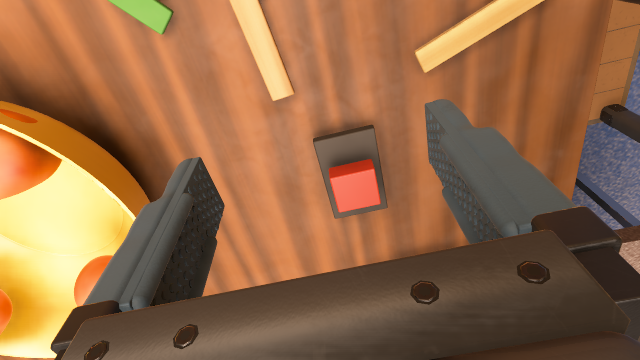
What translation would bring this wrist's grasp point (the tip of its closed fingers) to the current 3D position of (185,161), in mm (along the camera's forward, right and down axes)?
(-6, -55, 2)

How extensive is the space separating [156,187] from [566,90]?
19.88 inches

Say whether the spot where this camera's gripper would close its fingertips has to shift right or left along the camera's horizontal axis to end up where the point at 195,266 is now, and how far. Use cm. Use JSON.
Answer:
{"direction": "left", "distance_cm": 4.3}

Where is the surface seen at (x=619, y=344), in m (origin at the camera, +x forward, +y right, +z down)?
(0.046, 0.039, 0.021)

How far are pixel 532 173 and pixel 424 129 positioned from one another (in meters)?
0.341

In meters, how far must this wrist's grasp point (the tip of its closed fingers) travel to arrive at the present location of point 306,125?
0.264

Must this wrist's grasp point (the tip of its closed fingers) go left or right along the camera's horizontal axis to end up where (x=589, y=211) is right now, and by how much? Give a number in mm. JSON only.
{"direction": "right", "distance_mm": 59}

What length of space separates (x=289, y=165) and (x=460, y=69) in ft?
0.735

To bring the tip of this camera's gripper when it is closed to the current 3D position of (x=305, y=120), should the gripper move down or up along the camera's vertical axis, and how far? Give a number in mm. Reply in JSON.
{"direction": "up", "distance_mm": 59}

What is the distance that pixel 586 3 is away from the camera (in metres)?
0.349

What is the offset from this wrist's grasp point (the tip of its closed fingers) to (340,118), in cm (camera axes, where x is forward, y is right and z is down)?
(25.4, 2.5, -6.2)

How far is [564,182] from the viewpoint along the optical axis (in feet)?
1.549

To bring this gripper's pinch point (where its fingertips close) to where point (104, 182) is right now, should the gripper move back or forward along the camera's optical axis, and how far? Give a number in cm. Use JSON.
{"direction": "forward", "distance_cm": 16.7}

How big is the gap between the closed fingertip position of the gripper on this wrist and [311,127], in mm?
265

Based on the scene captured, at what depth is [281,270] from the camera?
21.50 inches

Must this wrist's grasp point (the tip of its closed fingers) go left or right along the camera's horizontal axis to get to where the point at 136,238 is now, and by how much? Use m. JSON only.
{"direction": "left", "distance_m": 0.056}

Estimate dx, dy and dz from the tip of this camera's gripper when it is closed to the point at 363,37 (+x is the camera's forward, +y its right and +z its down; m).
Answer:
(0.206, 0.046, -0.136)

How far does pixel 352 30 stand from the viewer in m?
0.355

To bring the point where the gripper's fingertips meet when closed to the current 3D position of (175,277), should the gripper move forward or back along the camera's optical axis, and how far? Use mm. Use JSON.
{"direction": "back", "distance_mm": 42}

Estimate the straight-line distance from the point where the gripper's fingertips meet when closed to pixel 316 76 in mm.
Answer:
248
